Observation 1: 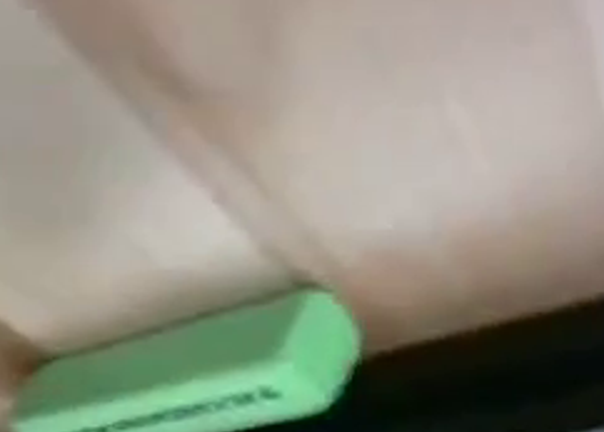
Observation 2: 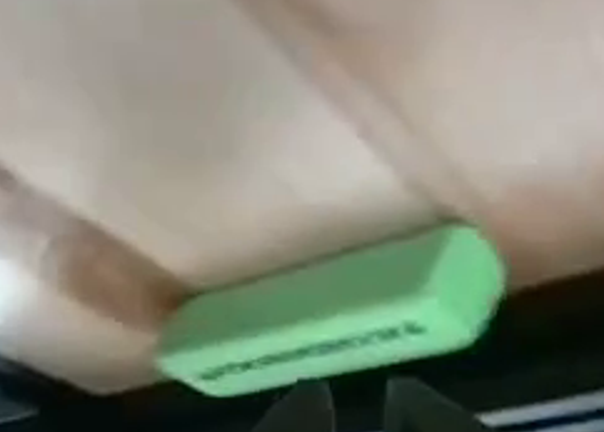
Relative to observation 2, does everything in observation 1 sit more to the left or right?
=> Left
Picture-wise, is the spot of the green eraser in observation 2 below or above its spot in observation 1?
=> Above
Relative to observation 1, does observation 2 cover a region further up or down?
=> Down
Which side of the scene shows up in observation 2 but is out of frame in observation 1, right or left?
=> Left
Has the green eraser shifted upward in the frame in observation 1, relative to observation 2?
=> No
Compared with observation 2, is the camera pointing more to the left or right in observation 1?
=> Right
